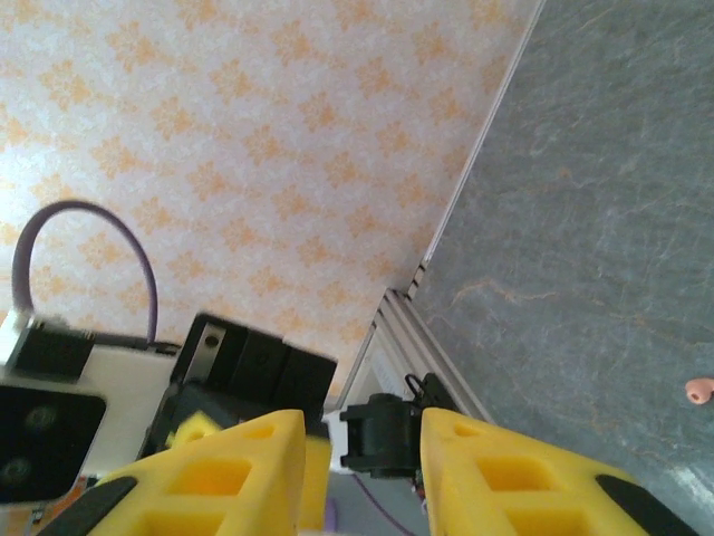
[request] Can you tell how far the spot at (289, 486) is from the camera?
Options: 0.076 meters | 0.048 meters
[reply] 0.076 meters
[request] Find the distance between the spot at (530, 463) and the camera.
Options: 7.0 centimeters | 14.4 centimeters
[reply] 7.0 centimeters
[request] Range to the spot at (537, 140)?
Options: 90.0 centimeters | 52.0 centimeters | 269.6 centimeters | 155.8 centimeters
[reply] 52.0 centimeters
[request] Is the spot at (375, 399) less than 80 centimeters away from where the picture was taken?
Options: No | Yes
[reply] Yes
